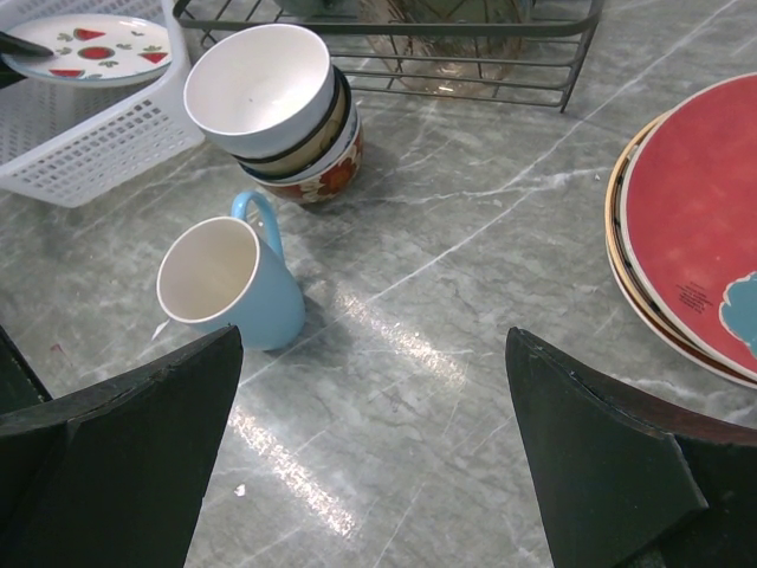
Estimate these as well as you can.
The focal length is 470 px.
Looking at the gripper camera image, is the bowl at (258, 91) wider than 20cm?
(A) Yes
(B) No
(B) No

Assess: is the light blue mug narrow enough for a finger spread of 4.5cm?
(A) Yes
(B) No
(B) No

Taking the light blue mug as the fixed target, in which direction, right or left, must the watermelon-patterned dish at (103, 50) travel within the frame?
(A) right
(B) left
(A) right

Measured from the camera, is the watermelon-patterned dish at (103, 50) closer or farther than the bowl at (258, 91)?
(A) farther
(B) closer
(A) farther

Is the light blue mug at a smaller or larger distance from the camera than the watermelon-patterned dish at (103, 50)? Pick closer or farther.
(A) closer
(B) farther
(A) closer

